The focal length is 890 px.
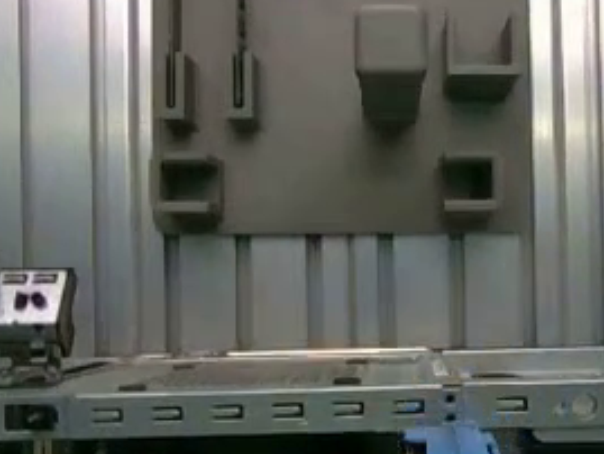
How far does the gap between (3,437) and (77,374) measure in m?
0.086

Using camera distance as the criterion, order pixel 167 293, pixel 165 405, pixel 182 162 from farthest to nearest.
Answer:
pixel 167 293
pixel 182 162
pixel 165 405

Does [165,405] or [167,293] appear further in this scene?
[167,293]

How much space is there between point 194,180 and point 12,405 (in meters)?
0.177

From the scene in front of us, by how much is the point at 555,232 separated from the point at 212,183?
7.45 inches

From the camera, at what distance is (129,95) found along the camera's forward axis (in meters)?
0.513

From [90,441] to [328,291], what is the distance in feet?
0.492

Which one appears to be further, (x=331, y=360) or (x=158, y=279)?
(x=158, y=279)

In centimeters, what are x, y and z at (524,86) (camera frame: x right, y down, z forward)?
(12.4, -7.8, 48.6)

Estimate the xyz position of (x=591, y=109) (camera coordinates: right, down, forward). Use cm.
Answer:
(16.3, -6.6, 48.7)

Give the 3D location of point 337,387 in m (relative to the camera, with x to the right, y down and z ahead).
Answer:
(0.014, 0.059, 0.325)

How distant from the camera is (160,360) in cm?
47.6

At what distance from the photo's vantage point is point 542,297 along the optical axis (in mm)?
480

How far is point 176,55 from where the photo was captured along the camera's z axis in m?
0.484

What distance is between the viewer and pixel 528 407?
31.2cm

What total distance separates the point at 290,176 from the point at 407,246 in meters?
0.074

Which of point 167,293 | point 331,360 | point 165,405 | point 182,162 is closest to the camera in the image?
point 165,405

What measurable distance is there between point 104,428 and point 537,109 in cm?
29.2

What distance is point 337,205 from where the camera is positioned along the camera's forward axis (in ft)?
1.608

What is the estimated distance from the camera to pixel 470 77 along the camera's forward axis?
45.4cm

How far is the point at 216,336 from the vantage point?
49.7 centimetres

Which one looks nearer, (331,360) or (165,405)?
(165,405)

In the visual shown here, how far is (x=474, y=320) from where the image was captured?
482 mm
